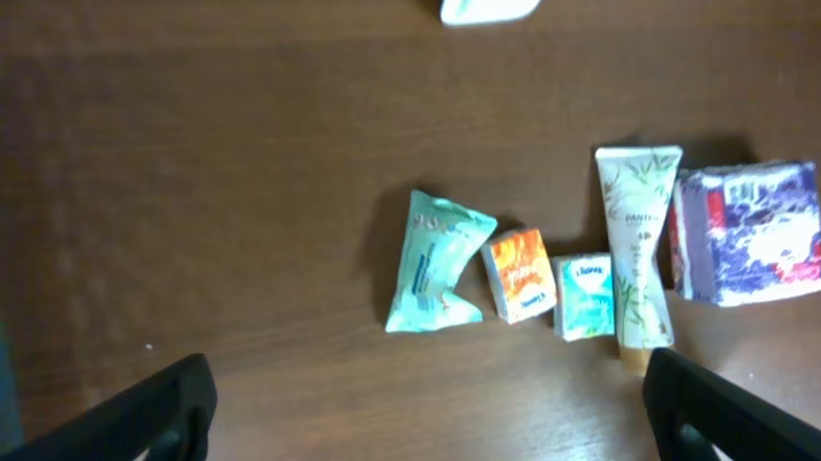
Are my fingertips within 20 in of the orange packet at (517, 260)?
Yes.

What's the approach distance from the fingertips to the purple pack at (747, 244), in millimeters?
About 269 mm.

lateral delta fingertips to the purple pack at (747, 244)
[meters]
Right 0.281 m.

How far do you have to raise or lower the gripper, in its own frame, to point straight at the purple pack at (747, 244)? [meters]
Down 0.117 m.

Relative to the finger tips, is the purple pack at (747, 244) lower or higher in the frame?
Higher.

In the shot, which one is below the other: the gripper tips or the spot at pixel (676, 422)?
The spot at pixel (676, 422).

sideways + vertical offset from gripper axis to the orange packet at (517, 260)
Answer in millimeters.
Right 74 mm, down 130 mm.

